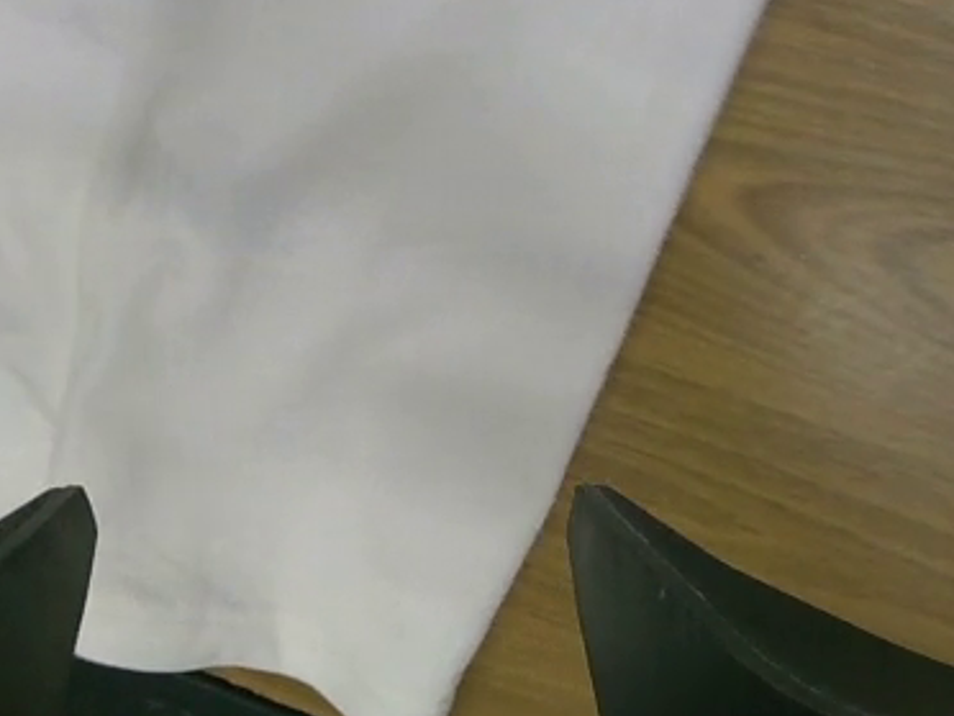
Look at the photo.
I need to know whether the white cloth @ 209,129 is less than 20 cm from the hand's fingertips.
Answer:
yes
